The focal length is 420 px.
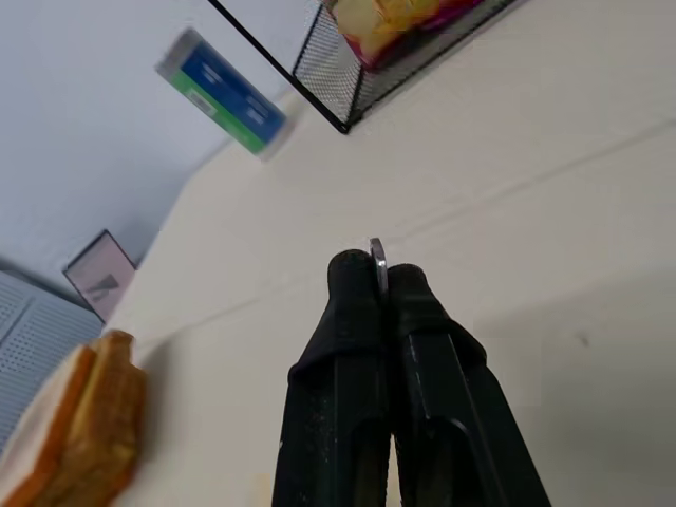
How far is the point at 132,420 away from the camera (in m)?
0.307

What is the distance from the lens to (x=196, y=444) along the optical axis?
0.820ft

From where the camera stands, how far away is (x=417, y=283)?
88mm

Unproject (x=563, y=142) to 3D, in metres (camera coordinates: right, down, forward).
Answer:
(0.098, -0.049, 0.177)

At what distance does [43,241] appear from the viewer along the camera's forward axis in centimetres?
110.0

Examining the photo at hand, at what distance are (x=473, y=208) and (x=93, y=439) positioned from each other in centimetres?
27.0

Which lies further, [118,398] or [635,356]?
[118,398]

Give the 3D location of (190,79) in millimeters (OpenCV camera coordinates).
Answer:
(-149, -182, 428)

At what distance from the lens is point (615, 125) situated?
16.3cm

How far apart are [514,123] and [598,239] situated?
89mm

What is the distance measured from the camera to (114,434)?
277 mm

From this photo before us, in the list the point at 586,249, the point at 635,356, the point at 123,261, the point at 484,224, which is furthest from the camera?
the point at 123,261

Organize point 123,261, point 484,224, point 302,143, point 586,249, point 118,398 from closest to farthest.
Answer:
1. point 586,249
2. point 484,224
3. point 118,398
4. point 302,143
5. point 123,261

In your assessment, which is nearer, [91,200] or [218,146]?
[218,146]

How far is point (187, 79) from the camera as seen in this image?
42.8 cm

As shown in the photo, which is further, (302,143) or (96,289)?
(96,289)

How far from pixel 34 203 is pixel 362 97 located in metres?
0.941

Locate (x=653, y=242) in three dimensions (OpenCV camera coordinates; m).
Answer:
(0.099, -0.004, 0.128)

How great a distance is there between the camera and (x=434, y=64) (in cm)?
30.8

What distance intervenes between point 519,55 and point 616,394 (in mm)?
202

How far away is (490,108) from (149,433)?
31.8cm

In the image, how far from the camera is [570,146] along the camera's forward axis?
0.173m

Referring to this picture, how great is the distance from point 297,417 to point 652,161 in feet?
0.503
